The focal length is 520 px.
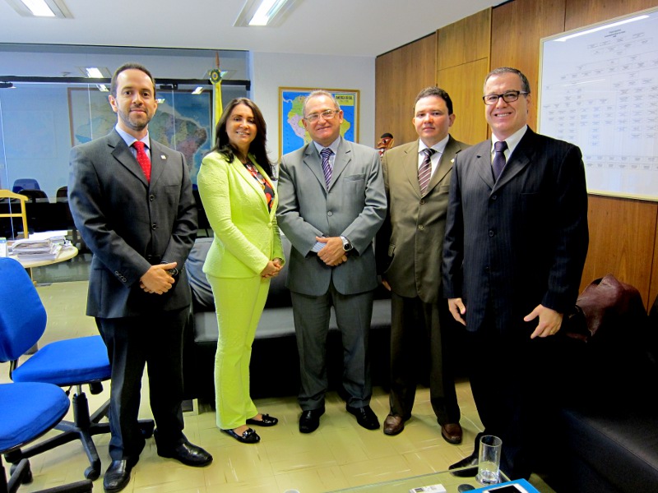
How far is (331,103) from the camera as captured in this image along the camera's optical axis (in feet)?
8.27

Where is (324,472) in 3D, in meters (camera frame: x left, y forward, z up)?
(0.02, 2.32, -1.02)

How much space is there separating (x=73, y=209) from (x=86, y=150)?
0.24 meters

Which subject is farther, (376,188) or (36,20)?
(36,20)

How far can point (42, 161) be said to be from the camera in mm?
6246

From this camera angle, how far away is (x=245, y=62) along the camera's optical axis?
258 inches

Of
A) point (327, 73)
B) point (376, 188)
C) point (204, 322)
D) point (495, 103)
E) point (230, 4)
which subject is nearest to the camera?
point (495, 103)

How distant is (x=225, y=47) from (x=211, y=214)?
4391 mm

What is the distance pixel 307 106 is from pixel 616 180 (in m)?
1.87

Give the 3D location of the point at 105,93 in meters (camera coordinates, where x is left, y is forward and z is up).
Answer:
(2.73, 6.32, 1.88)

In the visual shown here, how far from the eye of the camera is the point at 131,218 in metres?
2.10

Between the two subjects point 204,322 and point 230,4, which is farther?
point 230,4

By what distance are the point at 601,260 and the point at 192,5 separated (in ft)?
12.0

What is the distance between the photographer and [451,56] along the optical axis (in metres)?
4.81

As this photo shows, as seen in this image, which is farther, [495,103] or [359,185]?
[359,185]

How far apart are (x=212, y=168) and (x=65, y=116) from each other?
4860 mm

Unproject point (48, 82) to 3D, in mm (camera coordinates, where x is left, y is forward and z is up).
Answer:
(3311, 6102, 1940)

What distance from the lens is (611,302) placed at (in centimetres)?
219

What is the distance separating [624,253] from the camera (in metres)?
2.96

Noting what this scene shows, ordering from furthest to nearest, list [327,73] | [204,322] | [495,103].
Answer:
[327,73], [204,322], [495,103]

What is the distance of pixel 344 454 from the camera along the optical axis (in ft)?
8.07

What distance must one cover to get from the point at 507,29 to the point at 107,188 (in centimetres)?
334

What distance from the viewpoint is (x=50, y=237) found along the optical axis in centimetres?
378
